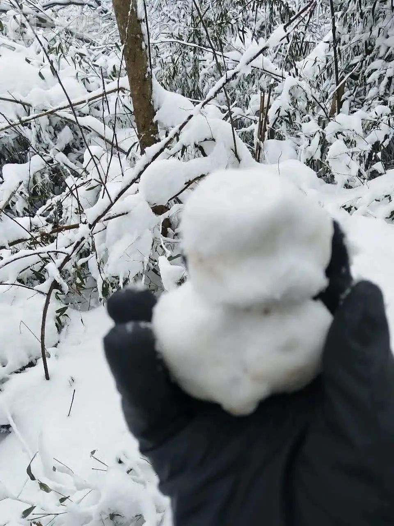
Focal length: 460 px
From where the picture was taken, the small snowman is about 17.8 cm away.
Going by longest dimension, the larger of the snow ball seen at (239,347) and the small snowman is the small snowman.
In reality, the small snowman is 6.7 cm wide.
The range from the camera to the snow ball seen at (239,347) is 19.0 cm.
